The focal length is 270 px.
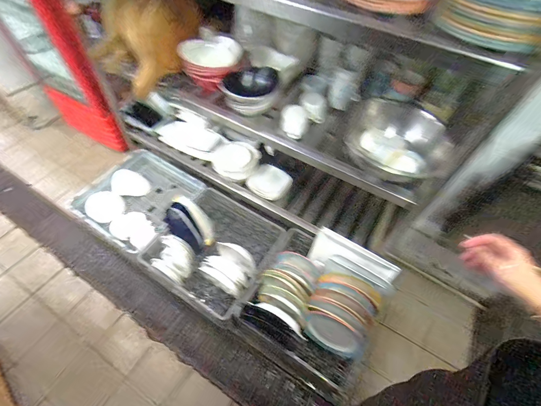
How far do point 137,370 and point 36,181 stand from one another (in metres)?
1.19

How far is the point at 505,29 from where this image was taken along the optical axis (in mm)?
541

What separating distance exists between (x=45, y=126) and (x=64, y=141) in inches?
9.71

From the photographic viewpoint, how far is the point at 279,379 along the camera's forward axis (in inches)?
43.45

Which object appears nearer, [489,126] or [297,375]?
[489,126]

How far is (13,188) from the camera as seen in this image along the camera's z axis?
149.7 cm

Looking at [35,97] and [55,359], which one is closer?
[55,359]

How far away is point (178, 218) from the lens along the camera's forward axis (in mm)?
1138

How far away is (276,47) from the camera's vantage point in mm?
1194

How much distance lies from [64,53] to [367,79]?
1341 millimetres

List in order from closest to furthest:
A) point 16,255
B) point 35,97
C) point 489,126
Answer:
1. point 489,126
2. point 16,255
3. point 35,97

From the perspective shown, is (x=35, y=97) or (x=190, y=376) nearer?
(x=190, y=376)

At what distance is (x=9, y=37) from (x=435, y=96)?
1.98 m

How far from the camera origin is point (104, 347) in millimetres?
1127

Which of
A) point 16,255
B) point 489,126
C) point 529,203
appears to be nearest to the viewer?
point 529,203

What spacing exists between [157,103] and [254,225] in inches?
32.46

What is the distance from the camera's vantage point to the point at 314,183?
137.5 centimetres

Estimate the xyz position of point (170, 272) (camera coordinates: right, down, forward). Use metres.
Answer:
(-0.405, 0.282, 1.110)

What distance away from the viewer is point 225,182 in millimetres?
1408

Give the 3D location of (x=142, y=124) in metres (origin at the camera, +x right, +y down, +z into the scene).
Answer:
(-0.699, -0.430, 1.500)

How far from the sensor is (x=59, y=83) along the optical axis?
145.2 centimetres

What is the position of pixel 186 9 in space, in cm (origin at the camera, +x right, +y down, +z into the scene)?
(-34.9, -79.9, 113.7)

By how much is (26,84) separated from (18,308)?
127.9cm
